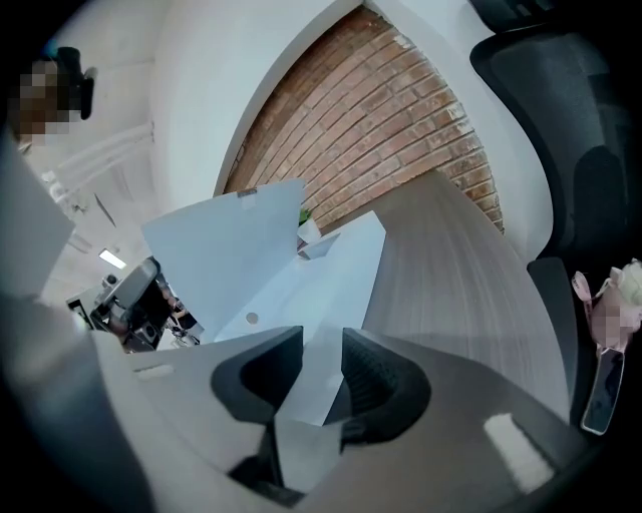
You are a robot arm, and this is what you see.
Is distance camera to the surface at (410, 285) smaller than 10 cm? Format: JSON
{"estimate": false}

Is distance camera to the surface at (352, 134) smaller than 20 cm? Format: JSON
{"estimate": false}

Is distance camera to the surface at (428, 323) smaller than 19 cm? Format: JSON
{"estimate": true}

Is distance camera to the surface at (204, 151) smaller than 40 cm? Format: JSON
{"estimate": false}

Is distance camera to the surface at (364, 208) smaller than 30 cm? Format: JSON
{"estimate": false}

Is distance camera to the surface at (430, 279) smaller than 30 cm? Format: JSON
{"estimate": true}

